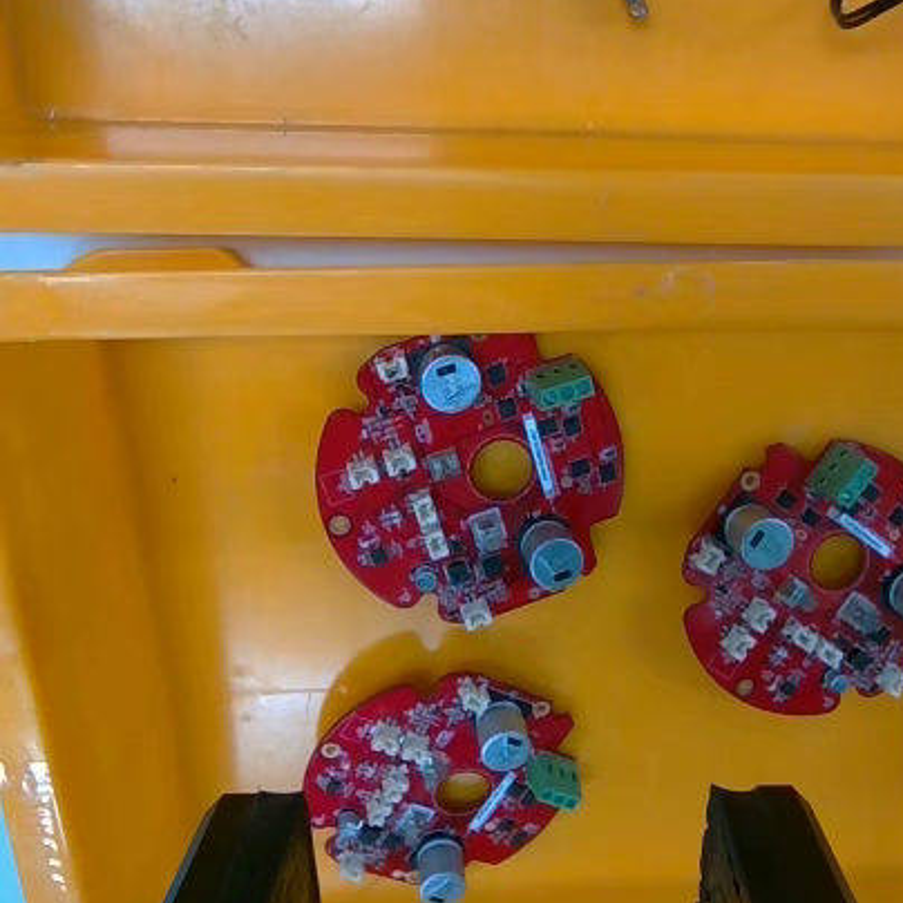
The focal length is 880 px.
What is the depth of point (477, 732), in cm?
28.3
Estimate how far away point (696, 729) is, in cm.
30.4
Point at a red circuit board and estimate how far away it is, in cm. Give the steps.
Position in the image: (895, 521)
Edge pixels: (750, 702), (884, 451)
Span in pixels = √((884 − 750)² + (702 − 451)²) = 285 px
Actual span ≈ 9.0 cm
Distance = focal length × actual span ÷ span in pixels = 880 × 9.0 ÷ 285 = 27.8 cm
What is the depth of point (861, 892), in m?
0.33
